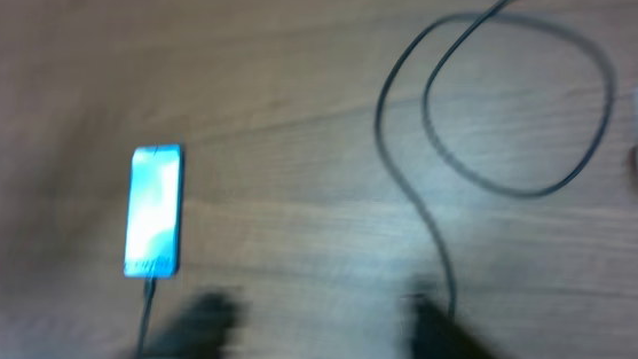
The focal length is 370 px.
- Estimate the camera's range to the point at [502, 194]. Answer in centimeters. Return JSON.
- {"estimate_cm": 36.1}
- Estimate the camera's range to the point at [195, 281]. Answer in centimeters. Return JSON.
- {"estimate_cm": 44.2}
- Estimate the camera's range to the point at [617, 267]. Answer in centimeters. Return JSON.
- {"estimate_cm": 32.6}
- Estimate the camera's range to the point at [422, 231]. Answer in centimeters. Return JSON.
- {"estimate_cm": 37.8}
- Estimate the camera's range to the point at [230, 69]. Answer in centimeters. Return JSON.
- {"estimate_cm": 47.1}
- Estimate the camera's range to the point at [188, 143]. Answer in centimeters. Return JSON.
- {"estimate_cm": 47.2}
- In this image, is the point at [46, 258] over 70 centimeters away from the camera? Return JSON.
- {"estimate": false}
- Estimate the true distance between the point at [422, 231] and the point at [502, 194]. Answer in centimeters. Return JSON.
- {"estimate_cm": 8.5}
